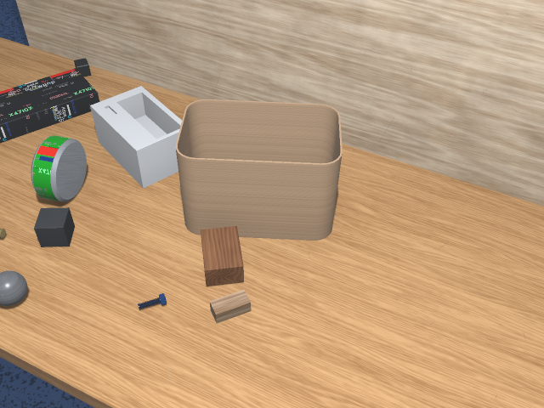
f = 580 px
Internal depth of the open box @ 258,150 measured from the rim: 4.9in
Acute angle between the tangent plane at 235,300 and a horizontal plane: 0°
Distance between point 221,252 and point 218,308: 2.9in
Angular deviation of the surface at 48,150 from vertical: 75°
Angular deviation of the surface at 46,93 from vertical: 90°
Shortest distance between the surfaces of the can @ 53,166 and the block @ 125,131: 1.7in
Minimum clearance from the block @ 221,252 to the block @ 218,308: 0.9in
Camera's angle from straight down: 46°
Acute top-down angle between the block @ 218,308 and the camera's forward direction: 64°
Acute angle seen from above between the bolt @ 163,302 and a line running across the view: 22°
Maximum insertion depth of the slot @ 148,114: 1.6in
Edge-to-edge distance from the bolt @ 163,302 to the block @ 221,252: 2.0in
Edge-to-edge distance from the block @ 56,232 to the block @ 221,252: 6.5in
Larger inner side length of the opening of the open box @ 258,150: 7.5in
